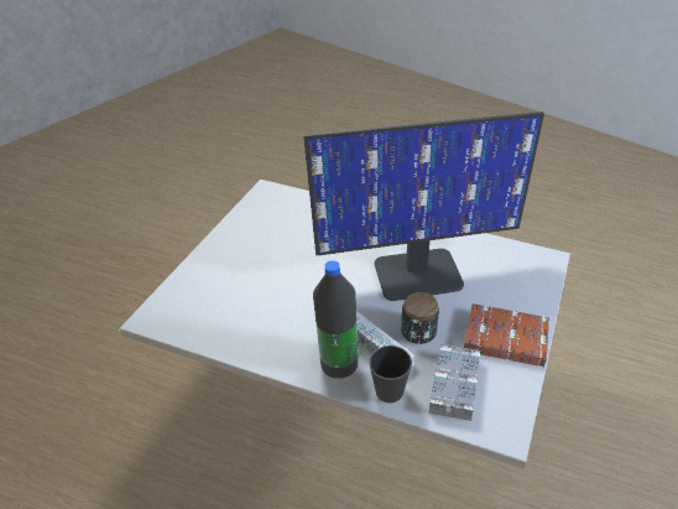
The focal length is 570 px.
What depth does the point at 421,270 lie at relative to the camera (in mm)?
1540

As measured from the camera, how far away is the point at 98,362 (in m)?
2.202

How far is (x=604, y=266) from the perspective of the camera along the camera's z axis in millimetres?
2446

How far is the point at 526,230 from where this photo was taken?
2.654m

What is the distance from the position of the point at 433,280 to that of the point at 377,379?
0.415 metres

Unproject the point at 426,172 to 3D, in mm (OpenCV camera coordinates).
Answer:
(203, -190, 1318)

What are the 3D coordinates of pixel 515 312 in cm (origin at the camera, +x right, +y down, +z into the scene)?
(43.7, 14.4, 137.7)

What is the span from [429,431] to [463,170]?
0.600 meters

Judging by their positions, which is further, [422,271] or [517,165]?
[422,271]

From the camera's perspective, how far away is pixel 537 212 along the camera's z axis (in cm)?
275.7

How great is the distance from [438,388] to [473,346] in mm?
159

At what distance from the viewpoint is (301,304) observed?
4.864 ft

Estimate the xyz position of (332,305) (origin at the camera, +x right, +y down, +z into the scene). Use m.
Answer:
(-0.013, 0.102, 1.145)

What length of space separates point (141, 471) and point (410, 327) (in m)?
1.084

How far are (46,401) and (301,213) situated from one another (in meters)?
1.149

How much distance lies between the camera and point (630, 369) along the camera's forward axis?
2.029 m

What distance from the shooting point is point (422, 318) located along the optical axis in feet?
4.264

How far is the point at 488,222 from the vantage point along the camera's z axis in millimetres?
1449

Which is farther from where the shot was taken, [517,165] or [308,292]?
[308,292]

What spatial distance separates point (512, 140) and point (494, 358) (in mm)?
511
